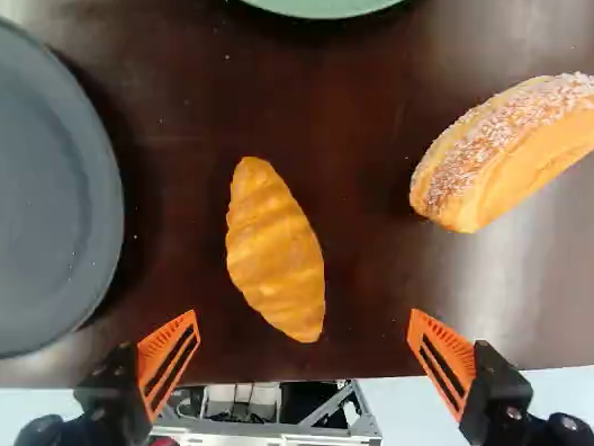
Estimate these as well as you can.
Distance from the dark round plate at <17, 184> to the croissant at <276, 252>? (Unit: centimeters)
20.3
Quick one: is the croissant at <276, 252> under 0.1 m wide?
Yes.
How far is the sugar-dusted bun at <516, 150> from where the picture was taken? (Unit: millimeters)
156
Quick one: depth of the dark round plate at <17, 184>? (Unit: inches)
7.6
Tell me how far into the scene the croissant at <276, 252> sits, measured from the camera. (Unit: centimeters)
17.4
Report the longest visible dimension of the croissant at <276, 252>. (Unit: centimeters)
11.8
